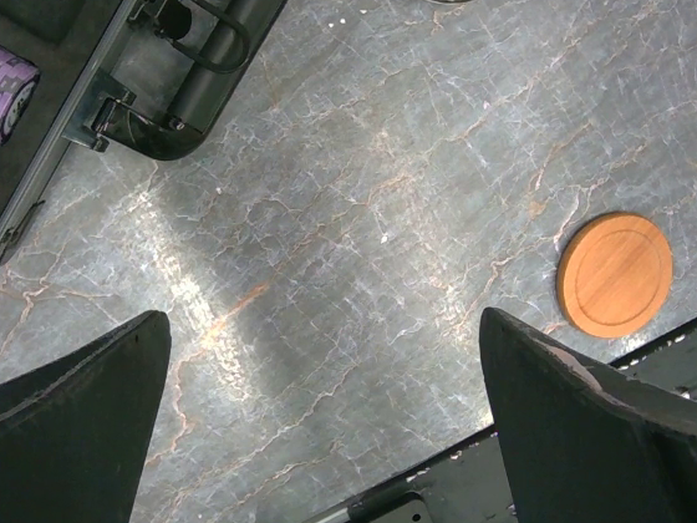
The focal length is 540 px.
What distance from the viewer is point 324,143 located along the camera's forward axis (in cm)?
32.2

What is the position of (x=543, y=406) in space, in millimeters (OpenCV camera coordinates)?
(38, 28, 106)

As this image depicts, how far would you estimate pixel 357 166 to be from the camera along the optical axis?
0.330 metres

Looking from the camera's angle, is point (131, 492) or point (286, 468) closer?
point (131, 492)

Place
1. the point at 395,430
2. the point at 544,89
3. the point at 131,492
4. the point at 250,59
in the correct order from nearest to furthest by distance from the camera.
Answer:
1. the point at 131,492
2. the point at 250,59
3. the point at 544,89
4. the point at 395,430

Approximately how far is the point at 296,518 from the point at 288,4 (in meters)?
0.331

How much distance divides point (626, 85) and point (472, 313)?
184 mm

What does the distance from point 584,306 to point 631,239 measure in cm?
5.7

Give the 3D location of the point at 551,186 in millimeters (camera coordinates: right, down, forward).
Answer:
(136, -51, 364)

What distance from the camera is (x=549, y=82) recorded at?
349 millimetres

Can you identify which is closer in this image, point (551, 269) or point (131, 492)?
point (131, 492)

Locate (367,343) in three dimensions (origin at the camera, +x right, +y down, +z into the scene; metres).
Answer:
(0.012, 0.054, 0.357)

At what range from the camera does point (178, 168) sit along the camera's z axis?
1.001 ft

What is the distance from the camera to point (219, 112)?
0.967ft

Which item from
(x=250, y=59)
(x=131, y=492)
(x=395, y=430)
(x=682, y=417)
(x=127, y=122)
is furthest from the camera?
(x=395, y=430)

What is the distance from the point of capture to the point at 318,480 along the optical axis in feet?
1.213

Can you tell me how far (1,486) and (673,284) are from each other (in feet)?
1.448

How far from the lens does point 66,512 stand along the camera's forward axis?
89 millimetres

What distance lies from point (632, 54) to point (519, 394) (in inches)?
12.93

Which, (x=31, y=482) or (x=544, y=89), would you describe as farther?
(x=544, y=89)

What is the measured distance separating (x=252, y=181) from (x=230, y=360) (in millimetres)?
113

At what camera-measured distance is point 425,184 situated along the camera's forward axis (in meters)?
0.343

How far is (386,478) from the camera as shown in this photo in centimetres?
38.2
